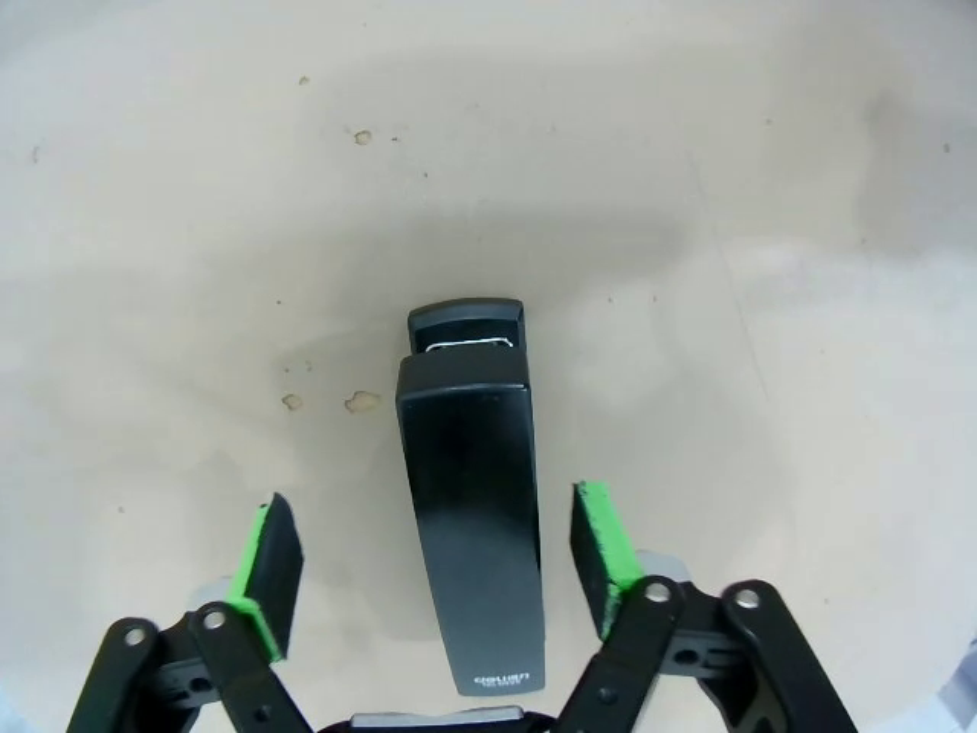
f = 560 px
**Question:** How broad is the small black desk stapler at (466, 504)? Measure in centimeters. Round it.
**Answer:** 3 cm.

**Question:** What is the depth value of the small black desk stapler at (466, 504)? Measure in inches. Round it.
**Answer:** 5 in.

